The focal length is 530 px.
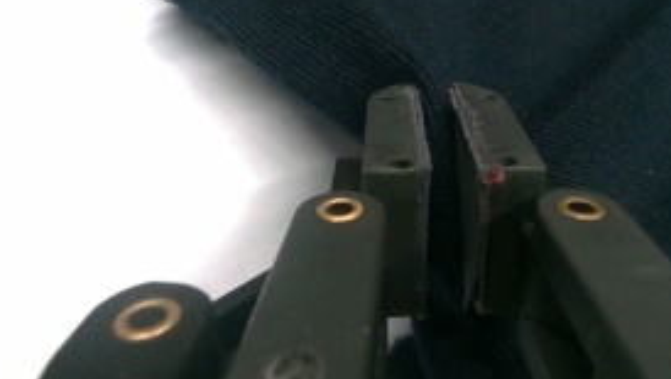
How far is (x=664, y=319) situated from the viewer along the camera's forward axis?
55mm

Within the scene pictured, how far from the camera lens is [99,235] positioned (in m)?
0.137

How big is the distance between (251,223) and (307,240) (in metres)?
0.069

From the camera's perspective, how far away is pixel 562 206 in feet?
0.252

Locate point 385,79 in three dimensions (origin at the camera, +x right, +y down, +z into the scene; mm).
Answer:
(12, -26, 123)

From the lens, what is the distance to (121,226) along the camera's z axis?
138 millimetres

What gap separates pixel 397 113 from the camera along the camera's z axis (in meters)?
0.103

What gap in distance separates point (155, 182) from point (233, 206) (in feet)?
0.069

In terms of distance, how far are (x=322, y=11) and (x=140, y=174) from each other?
0.063m

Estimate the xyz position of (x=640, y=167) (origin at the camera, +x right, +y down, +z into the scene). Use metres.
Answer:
(0.081, -0.006, 0.132)

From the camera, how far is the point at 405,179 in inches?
3.33

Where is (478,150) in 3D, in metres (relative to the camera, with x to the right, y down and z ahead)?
(0.025, -0.007, 0.090)

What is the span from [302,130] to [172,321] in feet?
0.296

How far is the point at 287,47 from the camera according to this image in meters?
0.129

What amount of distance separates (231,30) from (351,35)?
0.099 ft

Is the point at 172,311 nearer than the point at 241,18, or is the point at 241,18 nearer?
the point at 172,311

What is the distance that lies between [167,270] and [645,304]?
10.7cm

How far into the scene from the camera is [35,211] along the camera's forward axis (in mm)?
139

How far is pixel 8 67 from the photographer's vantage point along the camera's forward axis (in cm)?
15.7

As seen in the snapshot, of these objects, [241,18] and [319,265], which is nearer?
[319,265]

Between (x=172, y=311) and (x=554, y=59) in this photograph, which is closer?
(x=172, y=311)
